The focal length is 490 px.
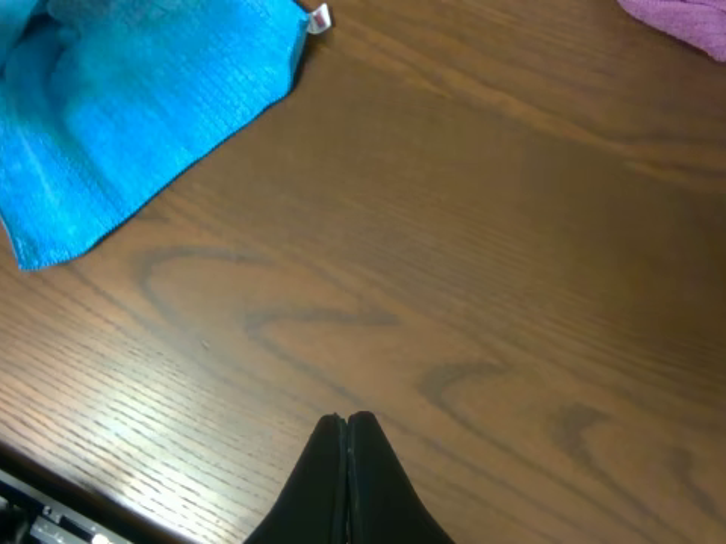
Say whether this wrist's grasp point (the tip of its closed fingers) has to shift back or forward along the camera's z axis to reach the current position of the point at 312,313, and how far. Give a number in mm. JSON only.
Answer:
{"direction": "forward", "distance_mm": 267}

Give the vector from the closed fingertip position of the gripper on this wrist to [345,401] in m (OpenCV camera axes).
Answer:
(-0.008, 0.058, 0.256)

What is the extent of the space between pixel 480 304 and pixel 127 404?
0.269 metres

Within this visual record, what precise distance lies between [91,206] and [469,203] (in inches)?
11.47

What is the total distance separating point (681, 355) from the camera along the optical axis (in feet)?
1.154

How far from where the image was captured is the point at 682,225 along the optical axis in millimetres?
369

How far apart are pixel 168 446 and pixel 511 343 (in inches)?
10.13

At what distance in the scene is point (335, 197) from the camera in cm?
37.8

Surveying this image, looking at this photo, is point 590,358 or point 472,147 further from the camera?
point 472,147

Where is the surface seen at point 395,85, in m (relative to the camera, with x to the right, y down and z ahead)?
(0.026, -0.150, 0.393)

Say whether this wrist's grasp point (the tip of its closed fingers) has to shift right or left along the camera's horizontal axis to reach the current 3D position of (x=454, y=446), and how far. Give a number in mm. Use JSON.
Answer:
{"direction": "right", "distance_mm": 68}

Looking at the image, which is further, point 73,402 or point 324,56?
point 324,56

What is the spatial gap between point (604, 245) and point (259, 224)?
25.7 cm

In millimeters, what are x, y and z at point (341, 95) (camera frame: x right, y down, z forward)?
(-18, -142, 393)

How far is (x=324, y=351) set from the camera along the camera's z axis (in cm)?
35.7

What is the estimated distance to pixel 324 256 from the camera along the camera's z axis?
1.212 ft

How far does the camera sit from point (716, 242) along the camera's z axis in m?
0.366

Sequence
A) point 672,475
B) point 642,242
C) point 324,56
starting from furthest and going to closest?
point 324,56
point 642,242
point 672,475

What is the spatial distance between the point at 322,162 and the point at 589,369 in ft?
0.810

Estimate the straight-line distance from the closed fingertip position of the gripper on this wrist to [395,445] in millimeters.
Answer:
266

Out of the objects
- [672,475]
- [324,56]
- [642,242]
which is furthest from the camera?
[324,56]

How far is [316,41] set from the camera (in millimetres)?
402

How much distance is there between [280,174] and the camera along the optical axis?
382 millimetres

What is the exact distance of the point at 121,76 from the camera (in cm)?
39.5

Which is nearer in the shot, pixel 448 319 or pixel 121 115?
pixel 448 319

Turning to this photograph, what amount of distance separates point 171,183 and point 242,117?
78mm

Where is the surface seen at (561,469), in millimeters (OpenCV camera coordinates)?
(135, 135, 340)
